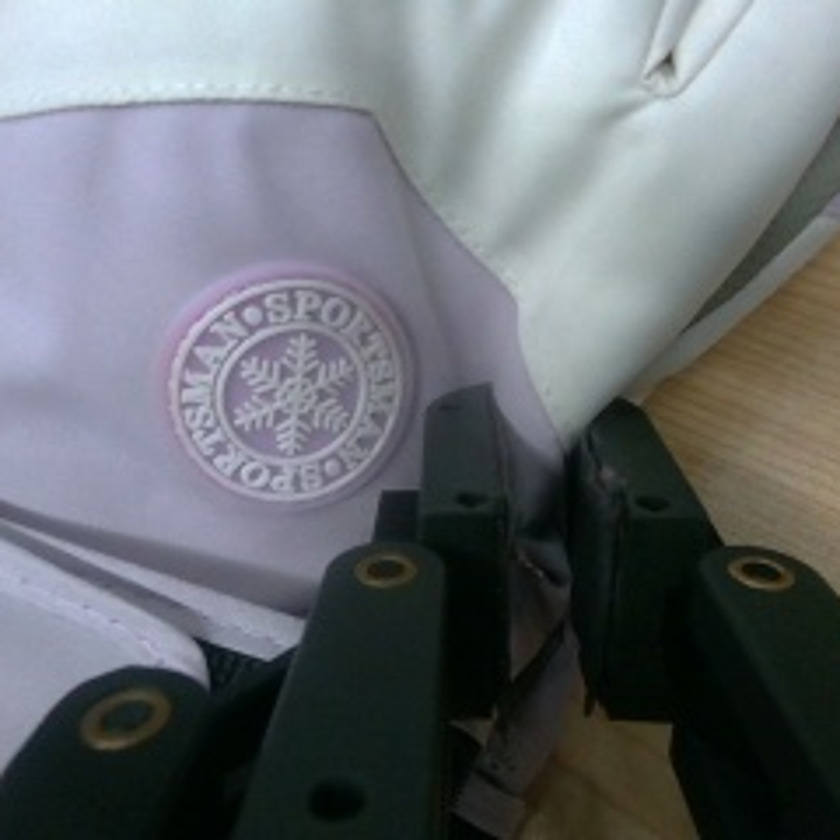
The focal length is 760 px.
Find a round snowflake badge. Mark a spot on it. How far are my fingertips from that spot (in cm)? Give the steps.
Where the fingertips would meet: at (513, 463), depth ≈ 11.2 cm
Round snowflake badge: at (288, 369), depth ≈ 8.7 cm
Forward = object depth - fingertip depth = 8.7 - 11.2 = -2.5 cm
Right of the fingertips ≈ -2.8 cm
Down from the fingertips ≈ -1.2 cm
Straight-line distance = √(forward² + right² + down²) = √((-2.5)² + (-2.8)² + (-1.2)²) = 3.9 cm
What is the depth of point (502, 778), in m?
0.09
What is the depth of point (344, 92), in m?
0.08
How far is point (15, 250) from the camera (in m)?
0.08
